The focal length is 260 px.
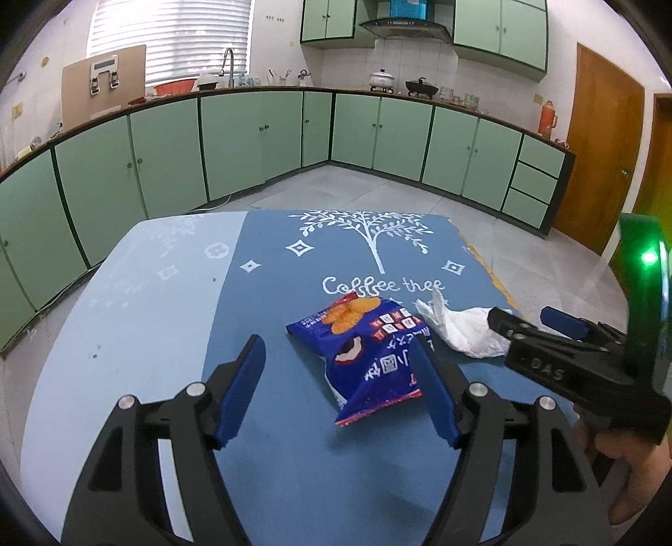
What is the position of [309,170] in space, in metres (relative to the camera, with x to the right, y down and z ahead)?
(-0.263, -0.977, 2.262)

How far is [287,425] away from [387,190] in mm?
2039

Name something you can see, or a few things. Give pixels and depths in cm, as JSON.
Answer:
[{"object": "blue snack bag", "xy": [370, 348], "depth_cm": 15.9}, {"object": "white crumpled tissue", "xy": [462, 331], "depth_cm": 20.7}, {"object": "blue tablecloth", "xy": [293, 462], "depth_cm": 12.8}]

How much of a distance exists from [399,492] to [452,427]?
0.103 m

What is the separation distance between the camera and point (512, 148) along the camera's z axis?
1448mm

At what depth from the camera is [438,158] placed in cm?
185.5

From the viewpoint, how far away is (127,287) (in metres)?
0.230

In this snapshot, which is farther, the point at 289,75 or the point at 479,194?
the point at 289,75

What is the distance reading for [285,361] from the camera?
18.8 centimetres

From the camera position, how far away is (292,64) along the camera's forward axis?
1.966 m

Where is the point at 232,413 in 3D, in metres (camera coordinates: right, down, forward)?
(-0.034, 0.044, 0.069)

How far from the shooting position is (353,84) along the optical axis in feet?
7.547

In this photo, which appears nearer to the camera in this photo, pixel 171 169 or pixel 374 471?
pixel 374 471

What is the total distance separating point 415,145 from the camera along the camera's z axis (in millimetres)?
1896

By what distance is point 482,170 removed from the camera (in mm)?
1686

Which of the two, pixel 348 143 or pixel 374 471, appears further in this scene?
pixel 348 143

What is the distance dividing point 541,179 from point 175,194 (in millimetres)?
2535

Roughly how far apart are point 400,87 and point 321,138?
103.7 centimetres
